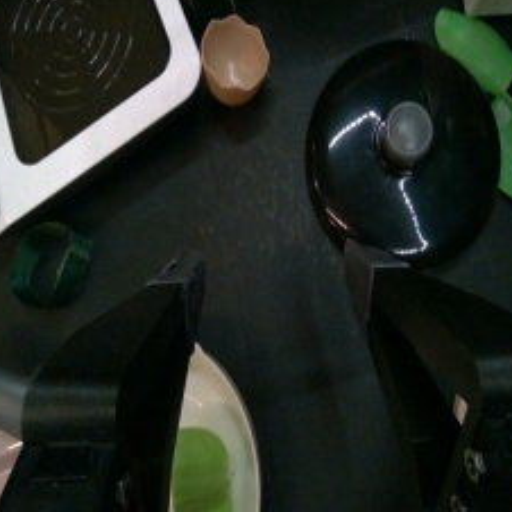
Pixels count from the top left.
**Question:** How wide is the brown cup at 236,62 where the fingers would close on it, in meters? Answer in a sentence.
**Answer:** Edge to edge, the brown cup at 236,62 spans 0.044 m.

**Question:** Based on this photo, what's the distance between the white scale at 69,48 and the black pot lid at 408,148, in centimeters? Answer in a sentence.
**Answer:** Measured point to point, the white scale at 69,48 and the black pot lid at 408,148 are 23.0 cm apart.

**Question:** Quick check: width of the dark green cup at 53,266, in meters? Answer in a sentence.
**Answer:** For the dark green cup at 53,266, the width is 0.047 m.

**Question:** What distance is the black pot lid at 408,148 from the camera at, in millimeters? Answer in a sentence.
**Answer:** The camera sees the black pot lid at 408,148 at a depth of 205 mm.

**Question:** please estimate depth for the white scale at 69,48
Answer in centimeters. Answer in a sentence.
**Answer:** The white scale at 69,48 is at a depth of 24.6 cm.

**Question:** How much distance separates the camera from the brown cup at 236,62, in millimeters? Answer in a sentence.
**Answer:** In camera coordinates, the brown cup at 236,62 has a depth of 243 mm.

